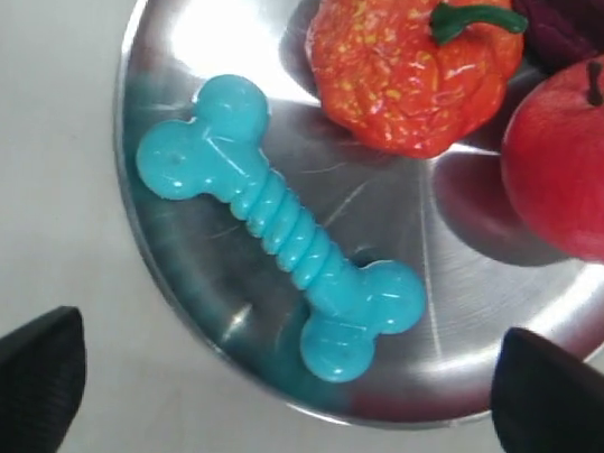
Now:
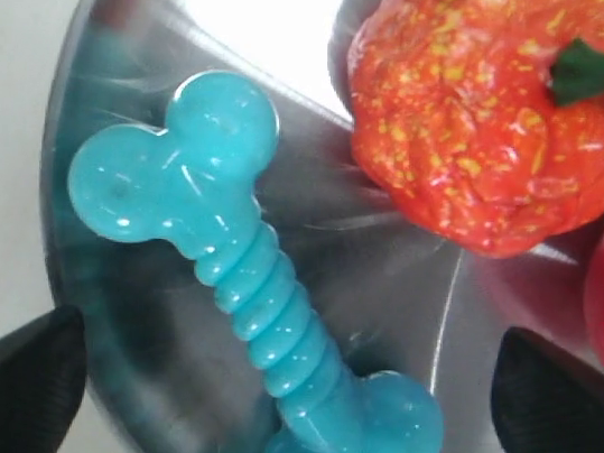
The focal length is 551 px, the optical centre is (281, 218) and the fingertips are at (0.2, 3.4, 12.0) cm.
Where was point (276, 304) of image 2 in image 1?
[289, 221]
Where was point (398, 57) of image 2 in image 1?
[335, 37]
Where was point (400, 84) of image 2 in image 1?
[340, 54]
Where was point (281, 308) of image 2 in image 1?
[293, 224]
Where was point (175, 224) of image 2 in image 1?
[213, 180]
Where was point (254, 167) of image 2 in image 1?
[258, 132]
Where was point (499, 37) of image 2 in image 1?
[393, 11]
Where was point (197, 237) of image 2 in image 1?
[228, 184]
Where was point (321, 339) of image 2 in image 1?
[325, 241]
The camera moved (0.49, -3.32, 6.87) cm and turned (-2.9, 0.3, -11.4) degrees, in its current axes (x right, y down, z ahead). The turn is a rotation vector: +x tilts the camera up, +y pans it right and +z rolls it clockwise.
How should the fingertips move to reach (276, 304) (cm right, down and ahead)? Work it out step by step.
Same point in image 1: (289, 221)
Lens distortion: small
With the camera's turn undone = (289, 221) rotated by (2.9, -0.3, 11.4) degrees = (288, 195)
Disparity in y = 195 - 304 = -109 px
Pixels from centre = 195 - 218 = -23 px
Depth = (focal length × move down - pixels from centre × move ahead) / disparity = (551 × (-3.32) - (-23) × 6.87) / (-109) = (-1829.32 - (-158.01)) / (-109) = -1671.31 / (-109) = 15.3 cm
Right of the camera = (x - centre x) × depth / focal length = (276 - 281) × 15.3 / 551 = -0.1 cm
Down from the camera = (y - centre y) × depth / focal length = (304 - 218) × 15.3 / 551 = 2.4 cm
Offset = (right, down, depth) - fingertips = (-0.1, 2.4, 15.3) - (0.2, 3.4, 12.0) = (-0.3, -1.0, 3.3) cm
Between the fingers? no
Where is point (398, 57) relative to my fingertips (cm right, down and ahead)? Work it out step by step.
Same point in image 1: (335, 37)
Lens distortion: small
With the camera's turn undone = (335, 37) rotated by (2.9, -0.3, 11.4) degrees = (371, 20)
Disparity in y = 20 - 57 = -37 px
Pixels from centre = 20 - 218 = -198 px
Depth = (focal length × move down - pixels from centre × move ahead) / disparity = (551 × (-3.32) - (-198) × 6.87) / (-37) = (-1829.32 - (-1360.26)) / (-37) = -469.06 / (-37) = 12.7 cm
Right of the camera = (x - centre x) × depth / focal length = (398 - 281) × 12.7 / 551 = 2.7 cm
Down from the camera = (y - centre y) × depth / focal length = (57 - 218) × 12.7 / 551 = -3.7 cm
Offset = (right, down, depth) - fingertips = (2.7, -3.7, 12.7) - (0.2, 3.4, 12.0) = (2.5, -7.1, 0.7) cm
Between the fingers? no
